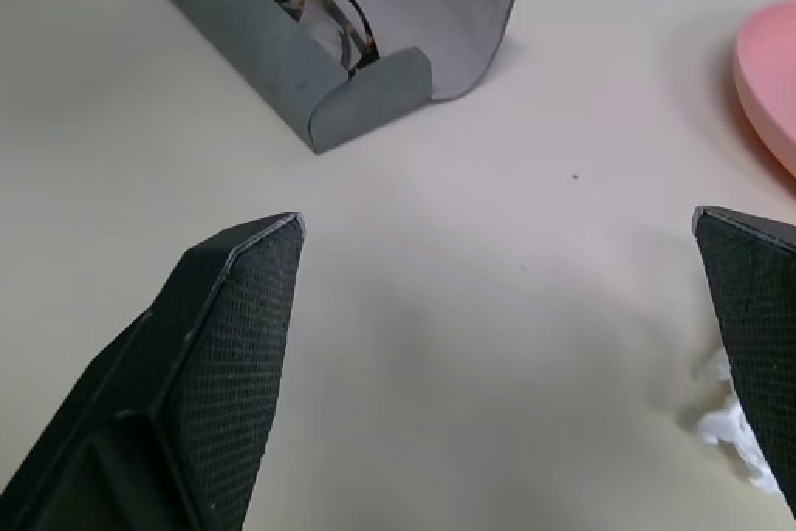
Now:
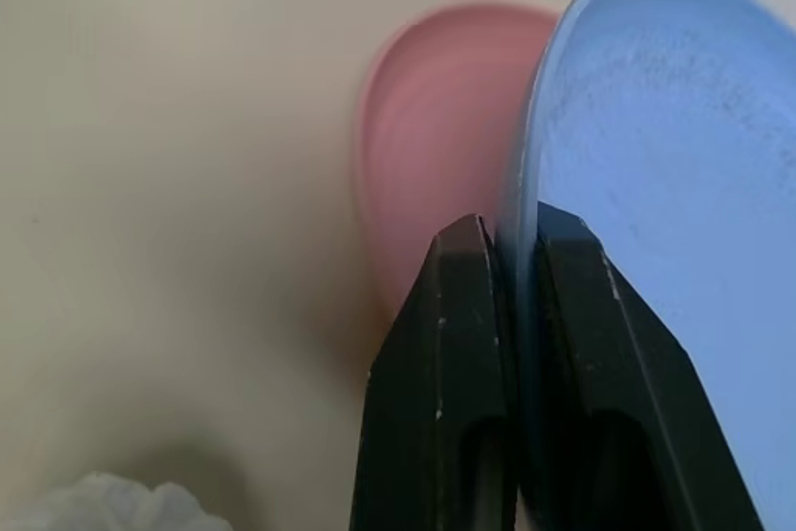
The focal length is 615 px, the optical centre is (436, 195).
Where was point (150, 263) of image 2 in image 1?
[651, 194]
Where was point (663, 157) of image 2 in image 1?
out of view
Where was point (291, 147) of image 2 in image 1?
[678, 116]
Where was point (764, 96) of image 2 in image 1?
out of view
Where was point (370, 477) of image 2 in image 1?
on the gripper
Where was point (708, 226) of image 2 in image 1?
out of view
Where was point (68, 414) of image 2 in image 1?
[669, 269]
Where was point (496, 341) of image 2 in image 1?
on the gripper
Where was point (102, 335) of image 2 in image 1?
[656, 232]
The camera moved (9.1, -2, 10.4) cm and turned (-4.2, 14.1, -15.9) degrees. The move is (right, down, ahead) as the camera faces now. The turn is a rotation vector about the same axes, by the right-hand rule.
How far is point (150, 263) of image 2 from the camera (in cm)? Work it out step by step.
Match in image 1: (651, 194)
Lens distortion: small
With the camera's turn undone = (651, 194) rotated by (4.2, -14.1, 15.9) degrees = (492, 186)
Shift in x = 492 − 150 = 342 px
Pixels from centre = 492 − 436 = 56 px
Depth = (focal length × move right − pixels from centre × move ahead) ÷ shift = (615 × 9.1 − 56 × 10.4) ÷ 342 = (5596.5 − 582.4) ÷ 342 = 5014.1 ÷ 342 = 14.7 cm
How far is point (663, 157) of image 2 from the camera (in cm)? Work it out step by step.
Match in image 1: out of view, so can't triangulate
Depth by eye ≈ 15.6 cm
